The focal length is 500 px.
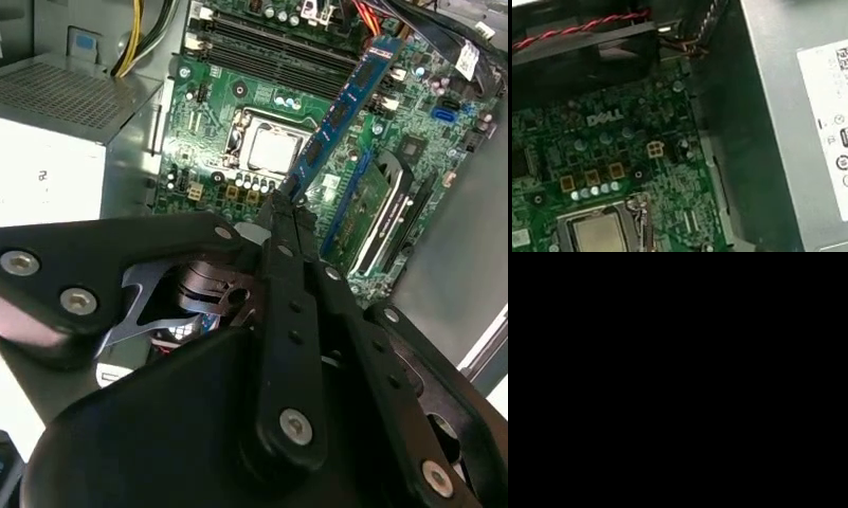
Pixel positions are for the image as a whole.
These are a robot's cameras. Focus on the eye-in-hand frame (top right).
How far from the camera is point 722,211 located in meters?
0.367

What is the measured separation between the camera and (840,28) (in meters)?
0.236

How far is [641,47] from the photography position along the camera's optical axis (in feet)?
0.885

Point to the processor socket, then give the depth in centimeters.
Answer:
(597, 240), 34.1 centimeters

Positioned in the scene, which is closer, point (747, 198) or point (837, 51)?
point (837, 51)

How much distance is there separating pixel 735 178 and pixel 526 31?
166 mm

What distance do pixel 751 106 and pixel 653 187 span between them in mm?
127

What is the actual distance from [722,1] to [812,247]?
127 millimetres

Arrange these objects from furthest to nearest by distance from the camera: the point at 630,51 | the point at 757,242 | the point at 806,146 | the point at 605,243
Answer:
the point at 605,243 > the point at 757,242 > the point at 630,51 > the point at 806,146

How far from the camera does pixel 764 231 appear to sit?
281 millimetres

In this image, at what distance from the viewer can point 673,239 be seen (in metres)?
0.353

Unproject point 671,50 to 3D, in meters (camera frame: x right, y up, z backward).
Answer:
(-0.007, 0.049, -0.339)

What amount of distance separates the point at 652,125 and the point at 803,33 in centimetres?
15.5

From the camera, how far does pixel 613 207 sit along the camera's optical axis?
13.59 inches

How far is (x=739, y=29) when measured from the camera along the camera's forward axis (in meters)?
0.244

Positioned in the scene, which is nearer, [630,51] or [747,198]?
[630,51]

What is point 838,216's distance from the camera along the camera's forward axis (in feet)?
0.734

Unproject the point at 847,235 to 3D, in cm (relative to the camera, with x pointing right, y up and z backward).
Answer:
(7.3, -4.8, -22.3)
